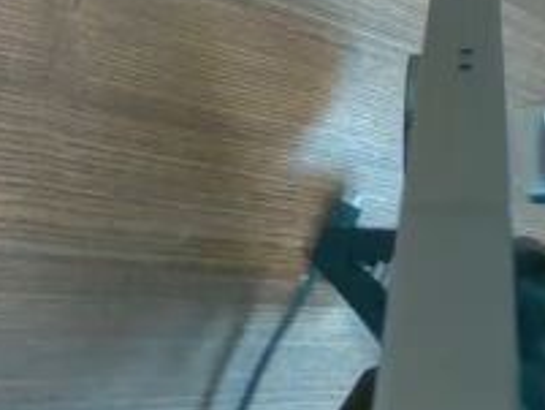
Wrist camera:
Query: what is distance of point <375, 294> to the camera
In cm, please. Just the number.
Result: 36.8
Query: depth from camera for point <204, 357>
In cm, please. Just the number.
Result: 38.2
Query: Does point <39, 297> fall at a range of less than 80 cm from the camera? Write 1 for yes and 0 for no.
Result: 1
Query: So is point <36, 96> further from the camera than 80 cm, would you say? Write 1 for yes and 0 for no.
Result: 0
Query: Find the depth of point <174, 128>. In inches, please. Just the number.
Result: 13.8
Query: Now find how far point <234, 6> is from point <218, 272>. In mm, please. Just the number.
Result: 108
